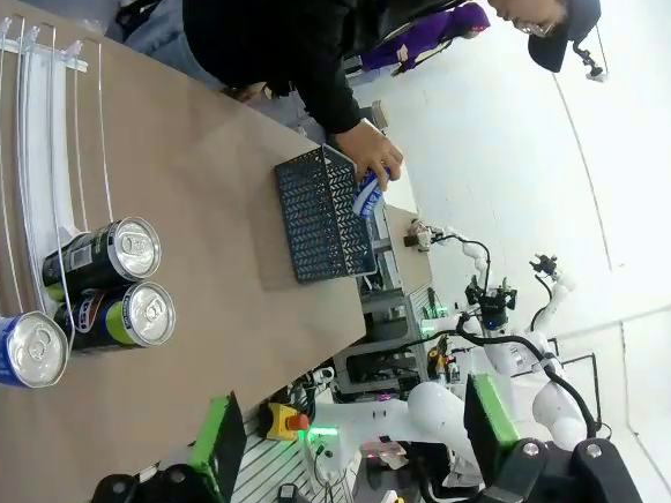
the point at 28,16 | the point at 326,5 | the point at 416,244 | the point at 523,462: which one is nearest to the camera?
the point at 523,462

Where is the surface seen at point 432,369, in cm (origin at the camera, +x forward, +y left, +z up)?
(306.2, -74.9, -90.8)

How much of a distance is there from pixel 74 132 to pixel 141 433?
0.382m

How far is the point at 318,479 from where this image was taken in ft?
3.311

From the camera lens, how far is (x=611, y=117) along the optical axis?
12.424ft

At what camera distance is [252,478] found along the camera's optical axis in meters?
0.798

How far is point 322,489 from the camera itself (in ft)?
3.359

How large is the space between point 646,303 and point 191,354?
452.2cm

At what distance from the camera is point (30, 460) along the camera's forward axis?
291 mm

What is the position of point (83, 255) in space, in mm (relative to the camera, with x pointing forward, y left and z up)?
(323, 222, -1)

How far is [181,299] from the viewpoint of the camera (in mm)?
571

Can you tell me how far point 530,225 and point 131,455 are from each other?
4469 millimetres

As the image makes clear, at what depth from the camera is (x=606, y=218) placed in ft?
12.442

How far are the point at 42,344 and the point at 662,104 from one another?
530.8cm

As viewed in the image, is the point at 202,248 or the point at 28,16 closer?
the point at 28,16

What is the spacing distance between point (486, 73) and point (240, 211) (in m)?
4.588

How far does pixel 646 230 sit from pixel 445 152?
2426mm

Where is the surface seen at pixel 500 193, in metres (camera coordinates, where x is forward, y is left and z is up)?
(4.326, -1.812, 0.659)

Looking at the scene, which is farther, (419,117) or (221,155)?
(419,117)

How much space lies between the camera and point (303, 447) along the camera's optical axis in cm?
100.7

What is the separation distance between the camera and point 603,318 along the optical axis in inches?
145.51

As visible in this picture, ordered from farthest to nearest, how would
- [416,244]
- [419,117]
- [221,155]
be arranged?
[419,117] → [416,244] → [221,155]
